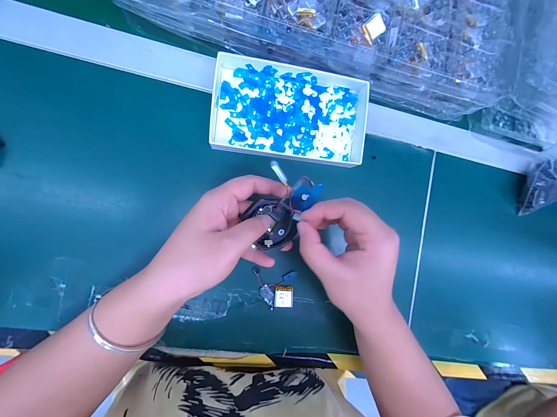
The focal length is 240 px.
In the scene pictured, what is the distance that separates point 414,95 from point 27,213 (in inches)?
17.79

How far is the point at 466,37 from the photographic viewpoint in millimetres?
279

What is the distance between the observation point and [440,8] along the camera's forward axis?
0.28m

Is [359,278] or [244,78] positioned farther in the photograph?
[244,78]

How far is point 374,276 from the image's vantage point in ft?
0.62

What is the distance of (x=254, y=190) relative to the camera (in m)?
0.22

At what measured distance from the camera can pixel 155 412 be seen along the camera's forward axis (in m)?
0.20

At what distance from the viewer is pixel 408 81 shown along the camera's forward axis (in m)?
0.28

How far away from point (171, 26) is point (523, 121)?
1.590 ft

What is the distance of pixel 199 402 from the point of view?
0.21 metres

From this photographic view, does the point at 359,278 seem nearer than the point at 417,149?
Yes

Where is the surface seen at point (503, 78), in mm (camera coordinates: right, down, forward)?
(264, -153, 278)

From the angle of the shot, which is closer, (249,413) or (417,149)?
(249,413)

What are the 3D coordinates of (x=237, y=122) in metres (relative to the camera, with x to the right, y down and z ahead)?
(-0.048, -0.101, 0.276)

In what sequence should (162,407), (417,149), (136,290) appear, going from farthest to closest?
(417,149)
(162,407)
(136,290)

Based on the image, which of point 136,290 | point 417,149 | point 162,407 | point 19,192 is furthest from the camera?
point 417,149

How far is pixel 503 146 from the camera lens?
0.34 metres

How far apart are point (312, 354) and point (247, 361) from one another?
79 mm

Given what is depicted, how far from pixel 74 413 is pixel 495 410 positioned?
726mm

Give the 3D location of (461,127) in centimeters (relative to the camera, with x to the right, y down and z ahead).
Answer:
(25.9, -11.5, 33.5)

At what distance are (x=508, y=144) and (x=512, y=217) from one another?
0.11 metres

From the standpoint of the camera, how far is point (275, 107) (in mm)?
280

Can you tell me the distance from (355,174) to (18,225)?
376mm
